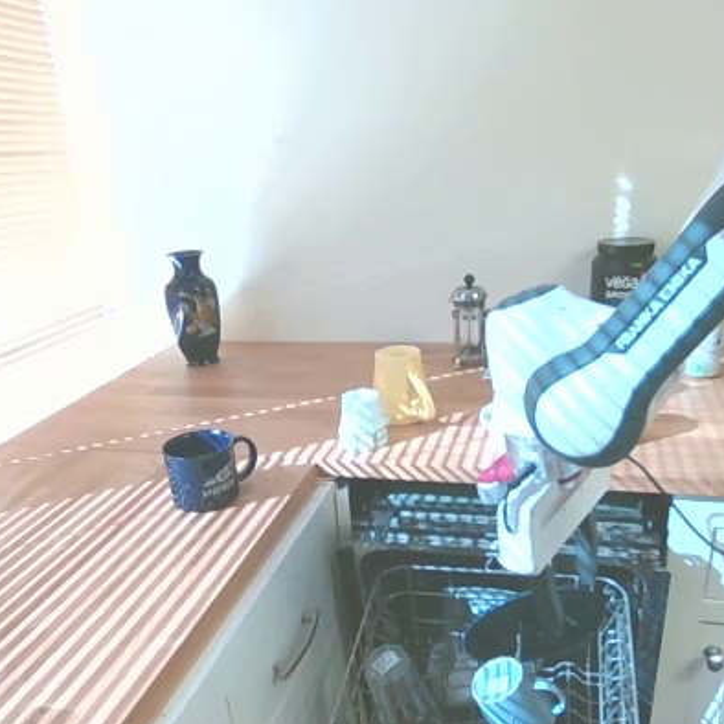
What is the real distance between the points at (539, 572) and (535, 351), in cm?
22.9
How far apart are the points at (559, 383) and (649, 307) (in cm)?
8.7
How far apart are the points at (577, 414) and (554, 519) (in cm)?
18.8
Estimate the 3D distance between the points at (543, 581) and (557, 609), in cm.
3.8
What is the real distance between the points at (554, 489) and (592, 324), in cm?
16.9
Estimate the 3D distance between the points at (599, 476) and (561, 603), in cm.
14.7
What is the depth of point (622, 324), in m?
0.538
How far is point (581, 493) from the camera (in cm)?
77.1
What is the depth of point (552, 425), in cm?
58.5
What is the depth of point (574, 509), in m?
0.759
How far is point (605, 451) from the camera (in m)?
0.576
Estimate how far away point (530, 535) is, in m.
0.691
